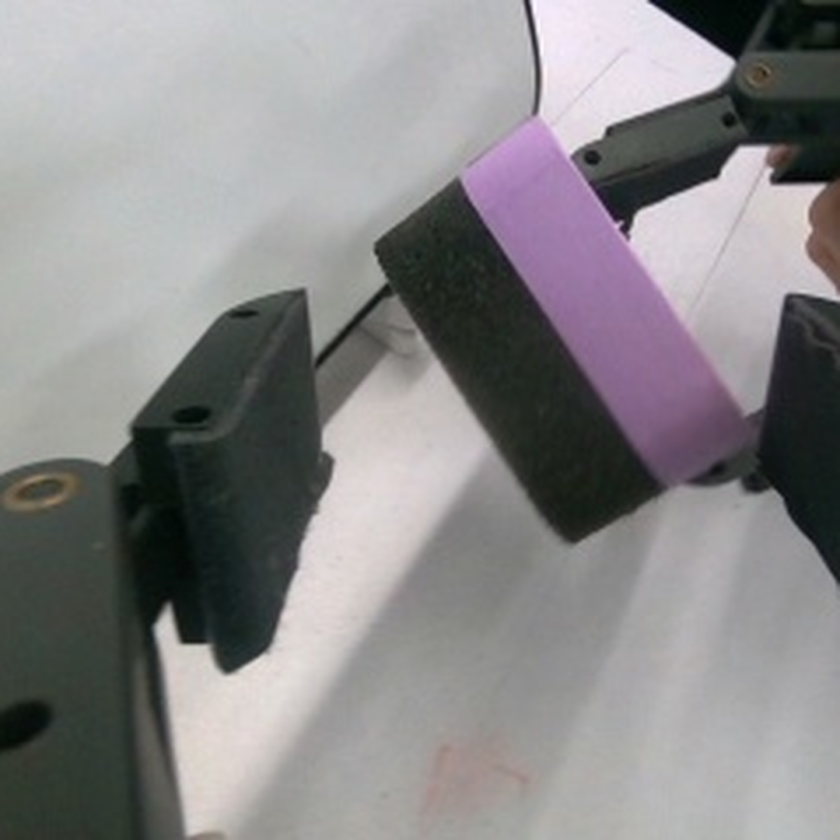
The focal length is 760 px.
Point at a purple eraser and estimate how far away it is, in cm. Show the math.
Pixel: (638, 358)
Opposite edges: (496, 147), (710, 463)
Span in pixels = √((710 − 496)² + (463 − 147)²) = 382 px
Real span ≈ 4.9 cm
Depth = focal length × real span ÷ span in pixels = 760 × 4.9 ÷ 382 = 9.7 cm
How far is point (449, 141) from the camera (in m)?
0.23
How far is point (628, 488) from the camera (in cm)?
9.8
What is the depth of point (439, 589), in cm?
20.8
